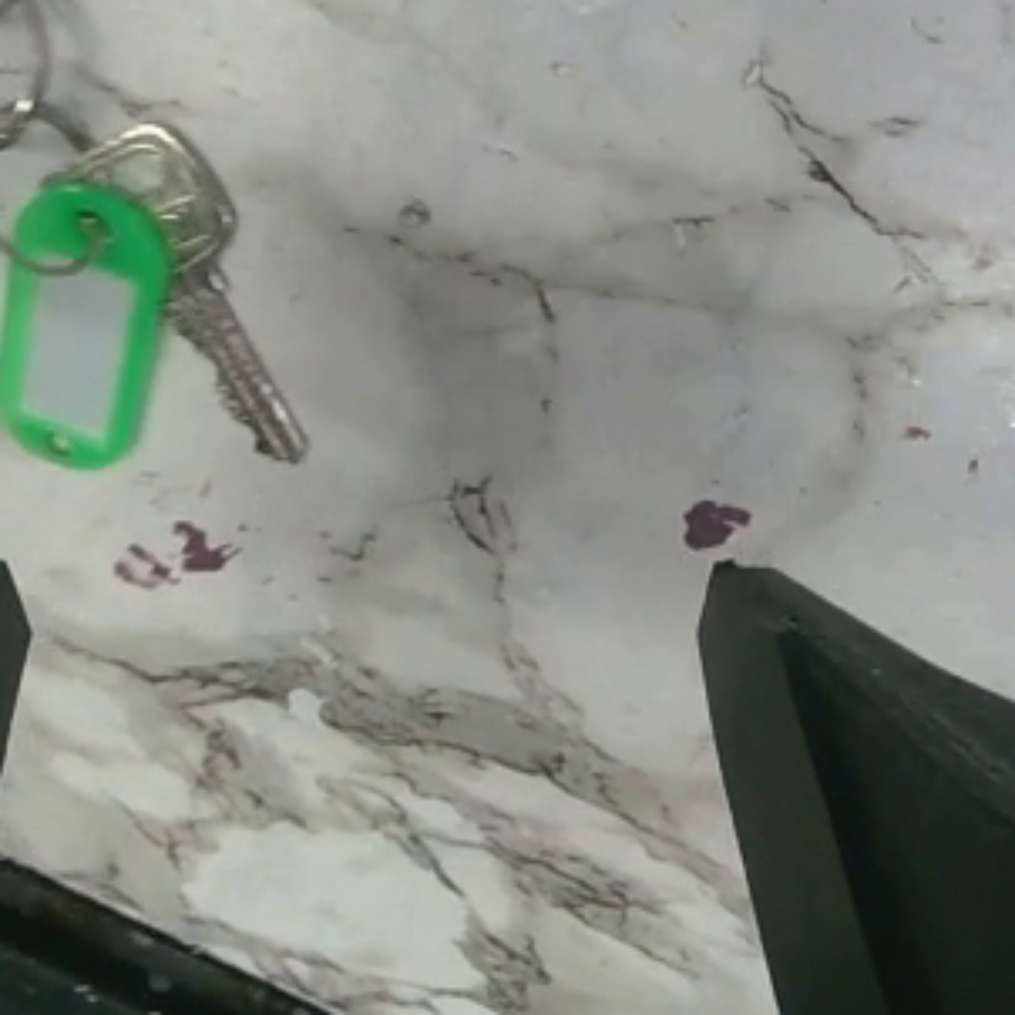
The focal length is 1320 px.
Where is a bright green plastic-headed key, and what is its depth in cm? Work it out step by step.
Position in the image: (78, 334)
Endpoints: (4, 313), (160, 339)
Size in pixels = √((160 − 4)² + (339 − 313)²) = 158 px
Real size ≈ 2.4 cm
Depth = focal length × real size / size in pixels = 1320 × 2.4 / 158 = 20.1 cm
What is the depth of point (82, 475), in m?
0.206
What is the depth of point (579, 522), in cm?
19.1
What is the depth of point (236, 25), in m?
0.164
